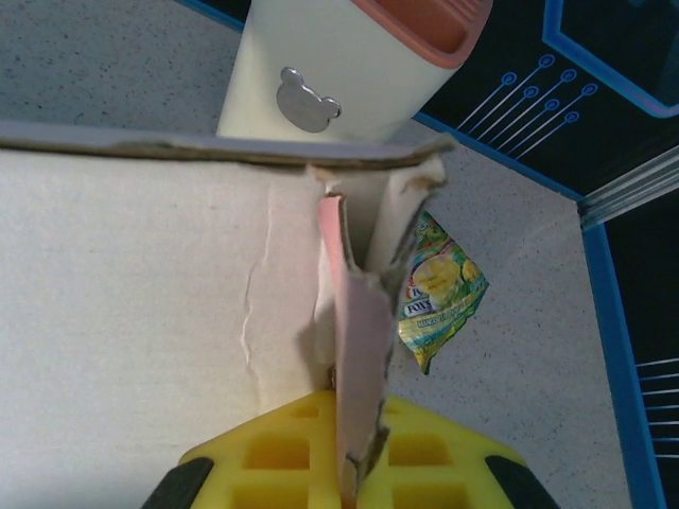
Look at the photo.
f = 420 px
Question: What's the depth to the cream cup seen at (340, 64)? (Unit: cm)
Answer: That's 24.6 cm.

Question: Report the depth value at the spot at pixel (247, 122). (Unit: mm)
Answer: I'd say 319 mm.

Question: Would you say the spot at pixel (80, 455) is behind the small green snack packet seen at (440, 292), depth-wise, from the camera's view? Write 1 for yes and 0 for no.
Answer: 0

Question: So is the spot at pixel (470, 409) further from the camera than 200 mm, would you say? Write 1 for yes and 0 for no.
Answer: 1

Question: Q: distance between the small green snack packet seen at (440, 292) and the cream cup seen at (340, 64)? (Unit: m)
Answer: Estimated: 0.216 m.

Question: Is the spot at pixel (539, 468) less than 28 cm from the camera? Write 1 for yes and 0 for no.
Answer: 0

